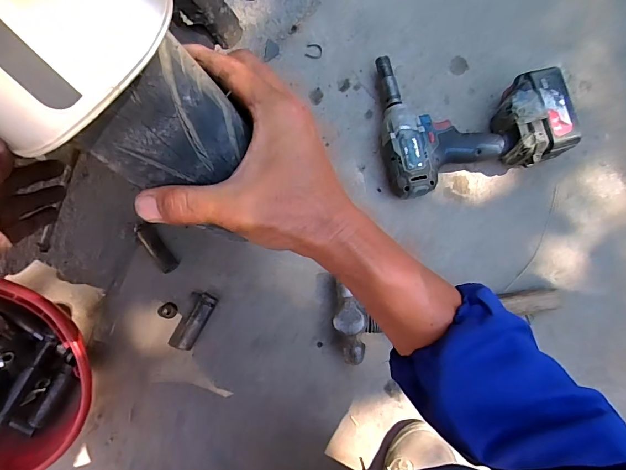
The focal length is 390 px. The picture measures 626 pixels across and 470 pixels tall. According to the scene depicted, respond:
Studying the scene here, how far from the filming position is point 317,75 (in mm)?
577

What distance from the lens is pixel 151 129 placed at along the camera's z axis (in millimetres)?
202

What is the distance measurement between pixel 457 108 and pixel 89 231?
0.563m

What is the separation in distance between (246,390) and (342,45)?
0.516 metres

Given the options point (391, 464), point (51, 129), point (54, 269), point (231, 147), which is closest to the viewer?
point (51, 129)

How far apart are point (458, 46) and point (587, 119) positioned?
21.2 cm

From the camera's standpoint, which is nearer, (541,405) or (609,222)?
(541,405)

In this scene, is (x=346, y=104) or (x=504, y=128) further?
(x=346, y=104)

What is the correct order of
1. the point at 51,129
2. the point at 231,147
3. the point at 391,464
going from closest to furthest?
the point at 51,129
the point at 231,147
the point at 391,464

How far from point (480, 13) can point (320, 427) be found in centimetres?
64.8

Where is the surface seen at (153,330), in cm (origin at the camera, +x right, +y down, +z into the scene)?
(-22.4, 13.4, 54.3)

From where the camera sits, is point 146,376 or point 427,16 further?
point 427,16

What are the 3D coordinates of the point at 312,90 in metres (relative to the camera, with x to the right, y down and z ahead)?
(-0.001, -0.215, 0.575)

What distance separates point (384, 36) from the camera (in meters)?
0.581

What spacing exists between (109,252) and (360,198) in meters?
0.367

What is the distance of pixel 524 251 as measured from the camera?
1.759 ft

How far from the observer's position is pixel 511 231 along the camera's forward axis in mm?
540

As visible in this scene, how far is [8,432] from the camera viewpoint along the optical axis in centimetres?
46.6

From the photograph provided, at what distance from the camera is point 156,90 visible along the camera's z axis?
196 millimetres

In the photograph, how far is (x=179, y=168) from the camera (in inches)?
8.62

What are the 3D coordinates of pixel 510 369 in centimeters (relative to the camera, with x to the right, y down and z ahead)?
(12.9, 8.7, 25.1)

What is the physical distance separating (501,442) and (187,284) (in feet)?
1.440

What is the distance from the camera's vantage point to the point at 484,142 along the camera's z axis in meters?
0.509
